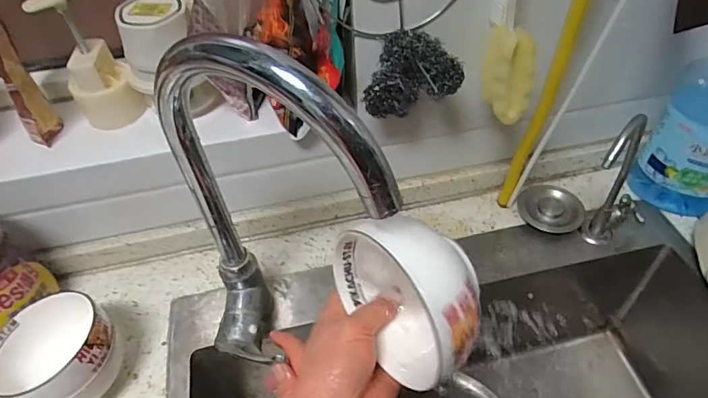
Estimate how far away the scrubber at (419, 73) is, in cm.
47.3
